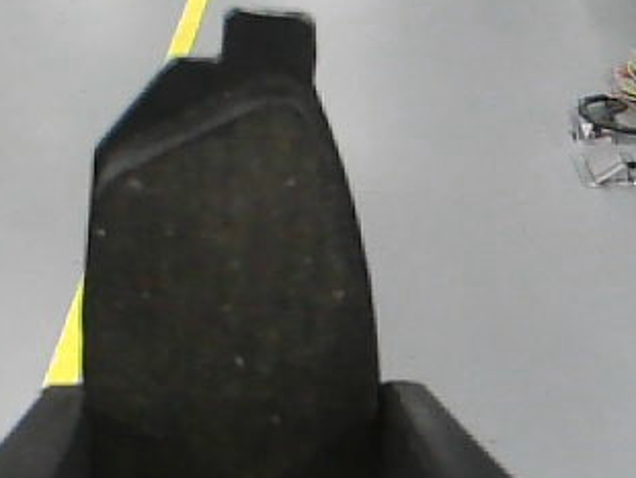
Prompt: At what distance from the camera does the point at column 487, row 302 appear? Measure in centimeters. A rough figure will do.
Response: Its depth is about 176 centimeters.

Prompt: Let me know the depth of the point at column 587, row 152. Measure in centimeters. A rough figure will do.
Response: 214 centimeters from the camera.

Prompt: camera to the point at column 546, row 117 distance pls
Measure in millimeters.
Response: Approximately 2263 millimeters.

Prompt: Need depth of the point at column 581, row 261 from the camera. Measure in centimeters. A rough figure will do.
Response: About 185 centimeters from the camera.

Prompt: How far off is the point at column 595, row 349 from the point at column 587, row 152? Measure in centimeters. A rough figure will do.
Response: Straight line: 60 centimeters.

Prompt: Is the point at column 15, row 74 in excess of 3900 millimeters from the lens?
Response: No.

